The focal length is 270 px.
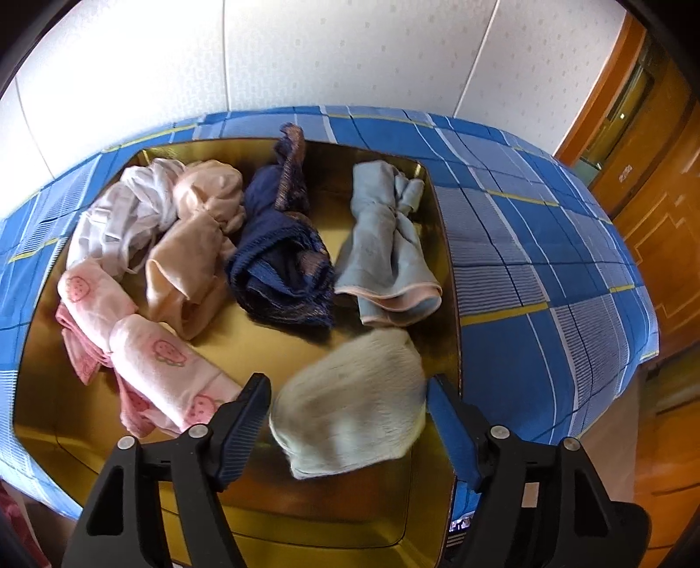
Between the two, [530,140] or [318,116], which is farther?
[530,140]

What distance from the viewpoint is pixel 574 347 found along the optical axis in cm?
18.2

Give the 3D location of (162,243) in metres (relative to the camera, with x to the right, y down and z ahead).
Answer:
(-0.100, -0.032, 0.119)

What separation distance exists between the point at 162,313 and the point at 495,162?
16.35 inches

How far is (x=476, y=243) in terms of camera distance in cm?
21.6

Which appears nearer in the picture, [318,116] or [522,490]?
[522,490]

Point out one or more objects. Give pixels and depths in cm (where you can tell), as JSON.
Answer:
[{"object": "pale sock", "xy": [350, 415], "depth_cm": 10.3}, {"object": "gold tray", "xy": [306, 358]}]

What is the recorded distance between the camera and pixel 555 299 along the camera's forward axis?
0.203 meters

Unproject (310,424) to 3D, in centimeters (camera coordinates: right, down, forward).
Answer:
(-1.5, 5.1, 10.3)

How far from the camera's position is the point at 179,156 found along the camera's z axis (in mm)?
184

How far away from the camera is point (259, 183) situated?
17.5cm

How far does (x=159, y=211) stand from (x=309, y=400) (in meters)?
0.173

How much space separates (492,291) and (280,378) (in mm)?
169

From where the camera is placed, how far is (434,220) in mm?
170

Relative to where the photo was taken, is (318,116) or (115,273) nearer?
(115,273)

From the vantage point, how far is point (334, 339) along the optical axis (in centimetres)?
16.8

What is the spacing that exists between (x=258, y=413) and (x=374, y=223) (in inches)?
4.89

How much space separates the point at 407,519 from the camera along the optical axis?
0.121 metres
